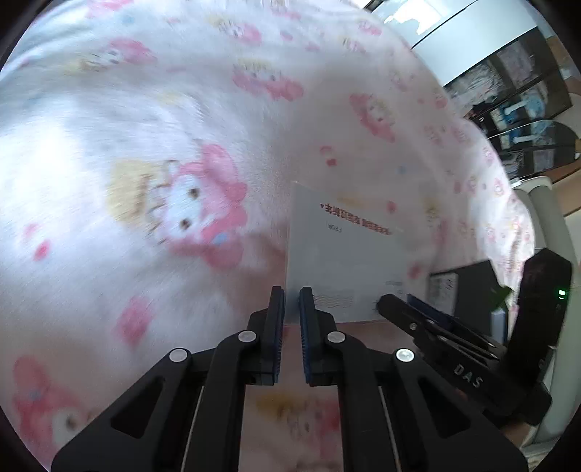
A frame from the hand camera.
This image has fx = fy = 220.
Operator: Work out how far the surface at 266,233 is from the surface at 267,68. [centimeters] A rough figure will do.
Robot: ~19 cm
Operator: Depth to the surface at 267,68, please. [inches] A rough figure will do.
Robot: ~8 in
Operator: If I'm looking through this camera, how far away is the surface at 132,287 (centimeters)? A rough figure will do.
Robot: ~11 cm
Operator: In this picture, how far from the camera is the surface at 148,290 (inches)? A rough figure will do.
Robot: ~4 in
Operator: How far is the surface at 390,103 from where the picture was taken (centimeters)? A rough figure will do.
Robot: ~31 cm
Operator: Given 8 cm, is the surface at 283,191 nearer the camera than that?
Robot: No
